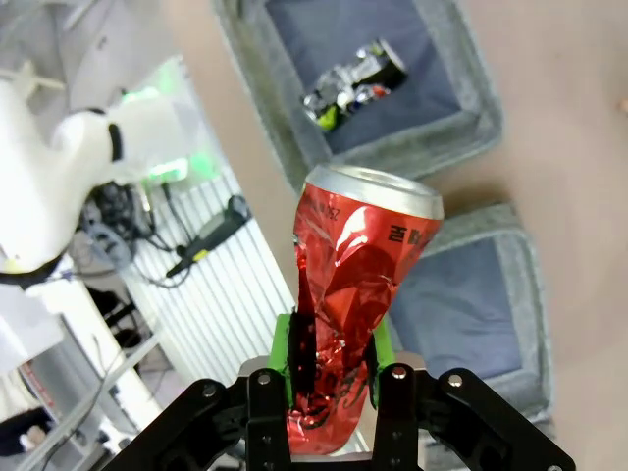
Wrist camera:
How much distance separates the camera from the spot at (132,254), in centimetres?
Around 77.2 cm.
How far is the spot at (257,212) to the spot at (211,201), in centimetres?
About 20.9 cm apart.
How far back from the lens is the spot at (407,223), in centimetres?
Roughly 9.8 cm.
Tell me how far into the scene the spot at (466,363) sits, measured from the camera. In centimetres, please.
Roughly 44.9 cm from the viewpoint.
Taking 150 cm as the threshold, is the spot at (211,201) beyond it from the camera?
Nope
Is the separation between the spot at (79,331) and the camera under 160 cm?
Yep
